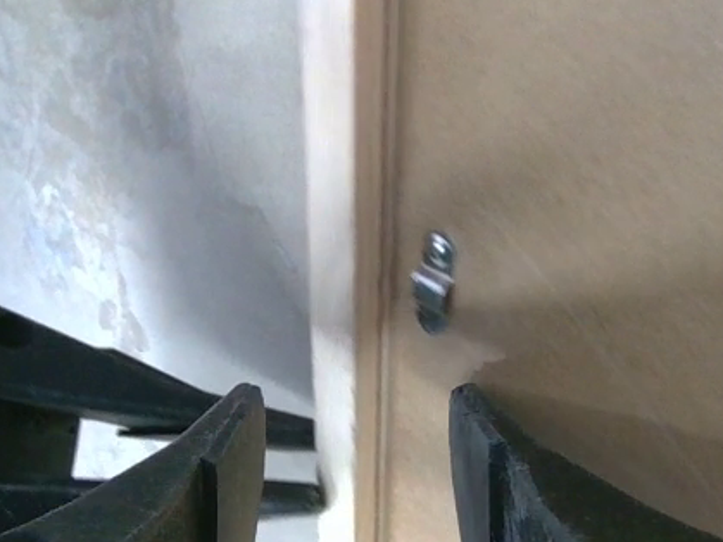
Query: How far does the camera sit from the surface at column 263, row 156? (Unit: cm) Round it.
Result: 19 cm
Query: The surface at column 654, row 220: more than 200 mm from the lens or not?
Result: no
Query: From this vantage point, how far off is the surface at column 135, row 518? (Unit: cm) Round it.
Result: 8 cm
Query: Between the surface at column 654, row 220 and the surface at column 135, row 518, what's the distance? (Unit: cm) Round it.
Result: 8 cm
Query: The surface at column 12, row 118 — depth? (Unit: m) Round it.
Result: 0.33 m
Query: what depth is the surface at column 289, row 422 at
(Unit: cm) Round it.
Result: 19 cm
